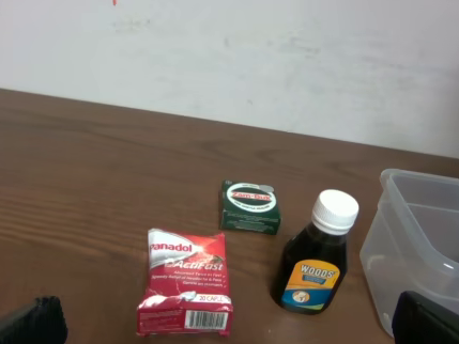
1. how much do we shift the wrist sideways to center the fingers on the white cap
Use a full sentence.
Lining my fingers up with the white cap takes a sideways move of 3.1in right.
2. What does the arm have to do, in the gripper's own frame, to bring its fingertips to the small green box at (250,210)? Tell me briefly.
Move the gripper 1.2in right, 4.3in down and 9.7in forward.
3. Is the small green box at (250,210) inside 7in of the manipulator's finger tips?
No
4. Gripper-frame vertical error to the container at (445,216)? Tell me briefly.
You'd move 4.1in down.
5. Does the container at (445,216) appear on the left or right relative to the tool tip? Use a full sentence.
To grasp the container, the jaws have to slide right.
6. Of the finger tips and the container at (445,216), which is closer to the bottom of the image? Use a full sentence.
The finger tips are nearer the bottom of the image than the container at (445,216).
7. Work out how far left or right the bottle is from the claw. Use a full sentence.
Measured sideways from the fingers, the position of the bottle is 2.8in right.
